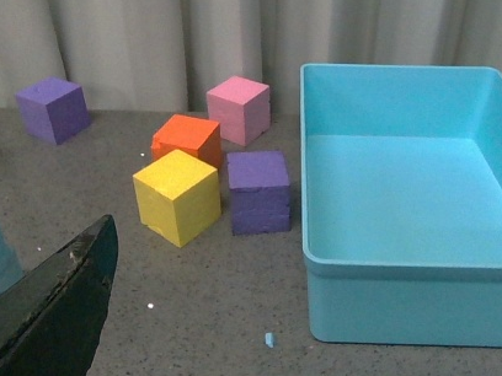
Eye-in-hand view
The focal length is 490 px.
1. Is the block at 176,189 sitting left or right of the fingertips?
Left
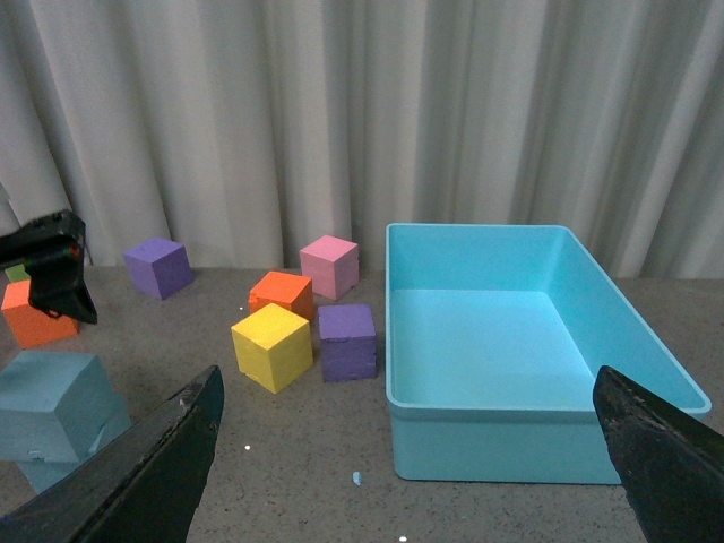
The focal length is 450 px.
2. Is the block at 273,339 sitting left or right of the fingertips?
Left
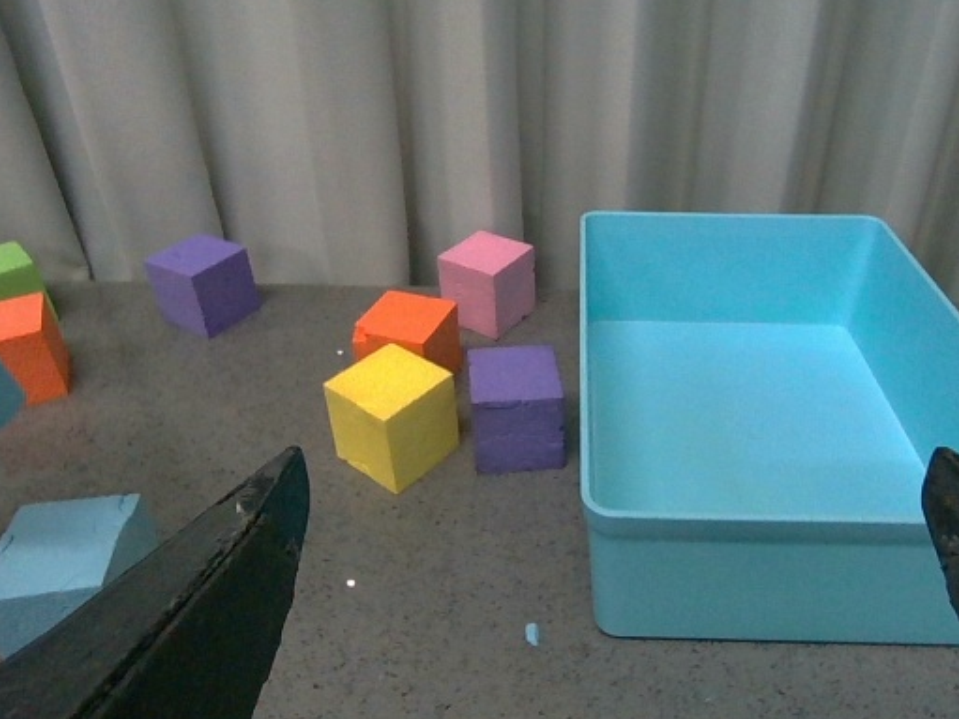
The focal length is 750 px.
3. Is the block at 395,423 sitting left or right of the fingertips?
Left
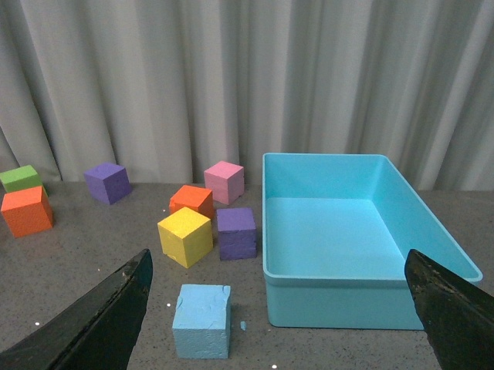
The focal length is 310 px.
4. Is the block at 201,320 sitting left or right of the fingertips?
Left
